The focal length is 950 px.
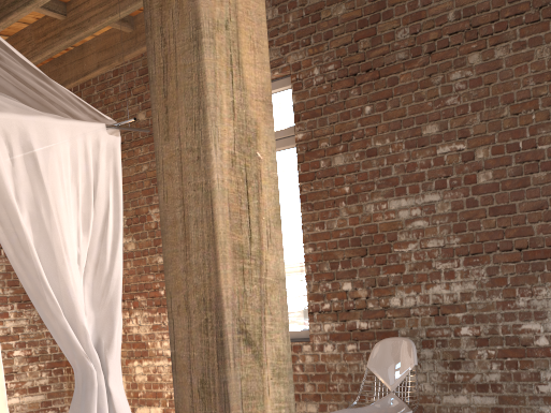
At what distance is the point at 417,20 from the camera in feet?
18.7

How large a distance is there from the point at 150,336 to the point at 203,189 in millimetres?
4710

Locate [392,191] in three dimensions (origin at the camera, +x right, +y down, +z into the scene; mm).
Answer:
(711, -89, 5804)

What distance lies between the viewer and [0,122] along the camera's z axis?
14.4 feet

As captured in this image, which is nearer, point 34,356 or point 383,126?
point 383,126

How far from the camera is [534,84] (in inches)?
202

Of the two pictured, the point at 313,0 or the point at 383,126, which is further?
the point at 313,0

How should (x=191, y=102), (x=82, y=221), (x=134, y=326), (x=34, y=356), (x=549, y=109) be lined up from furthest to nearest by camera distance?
(x=34, y=356), (x=134, y=326), (x=549, y=109), (x=82, y=221), (x=191, y=102)

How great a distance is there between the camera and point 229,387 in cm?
290

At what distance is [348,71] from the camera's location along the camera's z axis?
609 centimetres

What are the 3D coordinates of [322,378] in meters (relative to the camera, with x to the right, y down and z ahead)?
(0.31, 1.13, 6.18)

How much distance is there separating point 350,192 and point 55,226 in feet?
7.11

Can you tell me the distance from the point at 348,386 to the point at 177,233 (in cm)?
321

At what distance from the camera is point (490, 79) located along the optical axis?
5.33 meters

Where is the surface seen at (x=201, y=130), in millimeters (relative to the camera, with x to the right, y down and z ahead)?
(-230, -231, 3007)

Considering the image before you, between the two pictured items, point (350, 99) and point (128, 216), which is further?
point (128, 216)

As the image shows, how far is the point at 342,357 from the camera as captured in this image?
19.9 feet

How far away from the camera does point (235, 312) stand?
9.69 ft

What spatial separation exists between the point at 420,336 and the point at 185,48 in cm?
307

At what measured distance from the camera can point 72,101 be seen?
15.7 feet

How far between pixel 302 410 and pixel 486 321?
1612 mm

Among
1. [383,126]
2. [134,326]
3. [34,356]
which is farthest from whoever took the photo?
[34,356]

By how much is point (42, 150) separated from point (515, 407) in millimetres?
2839
